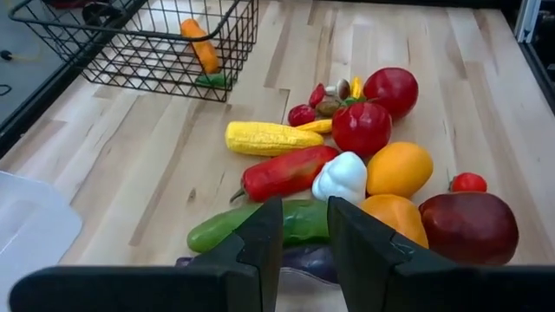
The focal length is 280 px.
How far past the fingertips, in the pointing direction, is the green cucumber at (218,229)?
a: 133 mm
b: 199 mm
a
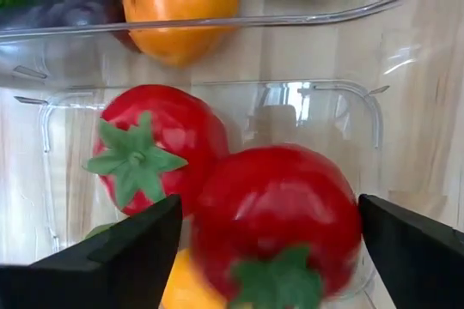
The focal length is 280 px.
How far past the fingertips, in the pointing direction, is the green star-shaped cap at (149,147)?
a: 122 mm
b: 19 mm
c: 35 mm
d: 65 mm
b
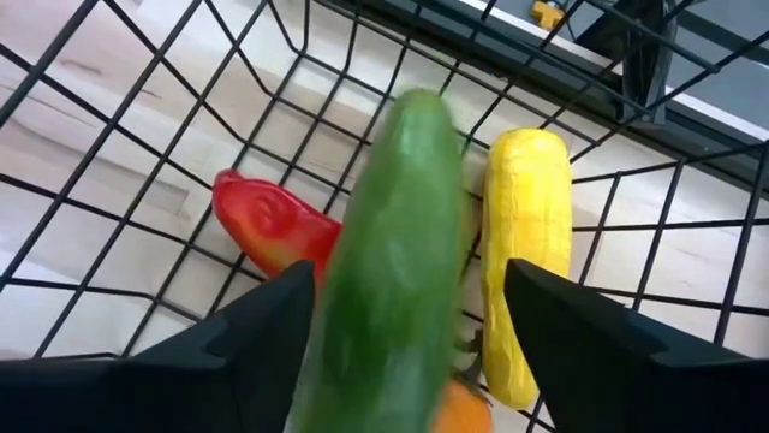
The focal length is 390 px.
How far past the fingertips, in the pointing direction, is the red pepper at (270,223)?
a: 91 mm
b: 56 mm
b
